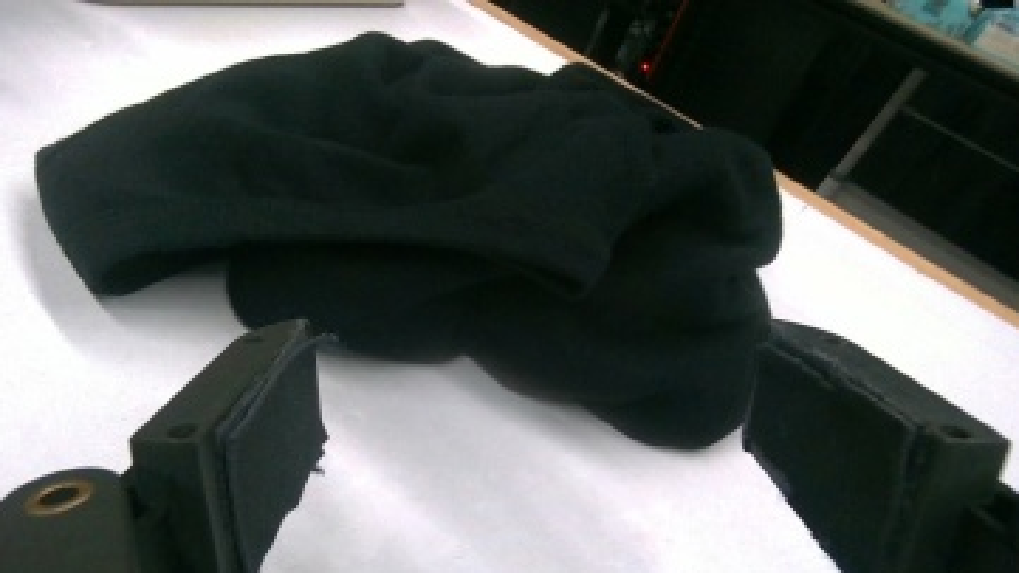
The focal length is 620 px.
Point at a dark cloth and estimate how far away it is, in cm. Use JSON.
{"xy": [461, 207], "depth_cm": 15.9}
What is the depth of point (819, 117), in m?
1.405
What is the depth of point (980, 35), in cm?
97.9
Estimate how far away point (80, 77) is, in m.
0.257
